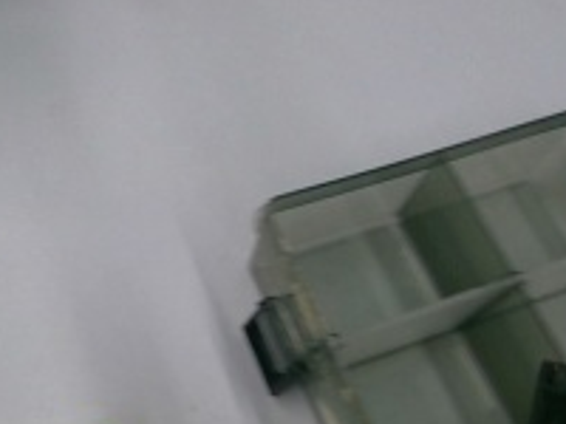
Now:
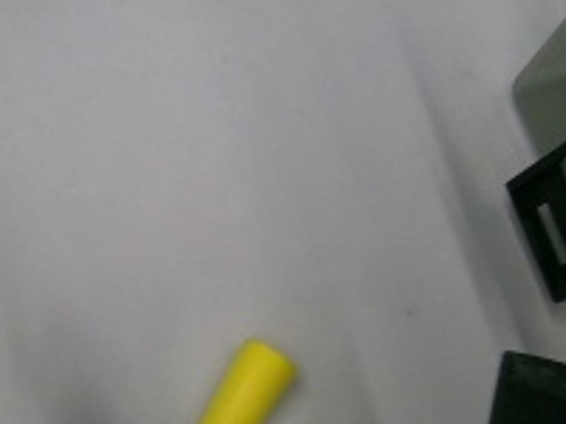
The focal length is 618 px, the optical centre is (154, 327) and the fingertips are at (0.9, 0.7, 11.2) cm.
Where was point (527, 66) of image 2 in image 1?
[251, 255]
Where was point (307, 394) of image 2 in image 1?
out of view
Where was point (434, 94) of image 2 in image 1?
[204, 268]
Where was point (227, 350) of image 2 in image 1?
out of view
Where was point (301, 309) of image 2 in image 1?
[125, 410]
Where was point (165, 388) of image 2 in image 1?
out of view
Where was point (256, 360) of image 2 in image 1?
out of view
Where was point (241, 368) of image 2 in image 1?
out of view
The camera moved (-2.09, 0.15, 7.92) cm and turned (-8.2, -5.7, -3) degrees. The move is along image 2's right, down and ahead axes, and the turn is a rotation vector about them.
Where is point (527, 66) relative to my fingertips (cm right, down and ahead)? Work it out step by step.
Match in image 1: (251, 255)
Lens distortion: small
With the camera's turn undone = (251, 255) rotated by (8.2, 5.7, 3) degrees = (325, 168)
Disparity in x = 325 - 527 = -202 px
Pixels from centre = 325 - 154 = 171 px
Depth = (focal length * move right - pixels from centre * move ahead) / disparity = (618 * (-2.09) - 171 * 7.92) / (-202) = (-1291.62 - 1354.32) / (-202) = -2645.94 / (-202) = 13.1 cm
Right of the camera = (x - centre x) * depth / focal length = (527 - 154) * 13.1 / 618 = 7.9 cm
Down from the camera = (y - centre y) * depth / focal length = (66 - 327) * 13.1 / 618 = -5.5 cm
From the fingertips = (right, down, depth) - fingertips = (7.9, -5.5, 13.1) - (0.9, 0.7, 11.2) = (7.0, -6.2, 1.9) cm
Would closing now pinch that exact spot? no
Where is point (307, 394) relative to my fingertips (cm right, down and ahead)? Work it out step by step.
Match in image 1: out of view, so can't triangulate
Estimated depth ≈ 12.7 cm
Right of the camera = (x - centre x) * depth / focal length = (307 - 154) * 12.7 / 618 = 3.1 cm
Down from the camera = (y - centre y) * depth / focal length = (394 - 327) * 12.7 / 618 = 1.4 cm
From the fingertips = (right, down, depth) - fingertips = (3.1, 1.4, 12.7) - (0.9, 0.7, 11.2) = (2.2, 0.7, 1.5) cm
Would closing now pinch that exact spot? maybe
